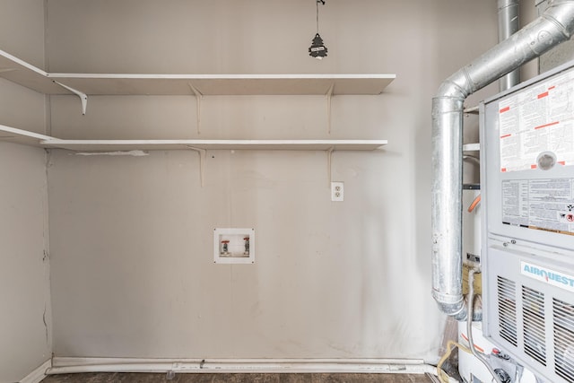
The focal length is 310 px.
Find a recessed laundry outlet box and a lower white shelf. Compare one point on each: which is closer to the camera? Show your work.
Recessed laundry outlet box: pixel (233, 246), depth ≈ 185.2 cm
Lower white shelf: pixel (212, 144), depth ≈ 166.0 cm
Compare the depths: 166.0 < 185.2
Answer: lower white shelf
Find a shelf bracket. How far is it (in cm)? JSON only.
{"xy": [329, 107], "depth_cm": 182.0}
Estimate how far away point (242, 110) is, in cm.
184.4
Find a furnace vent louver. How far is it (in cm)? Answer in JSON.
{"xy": [534, 324], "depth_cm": 113.6}
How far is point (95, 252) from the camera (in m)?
1.853
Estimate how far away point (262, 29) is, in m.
1.836
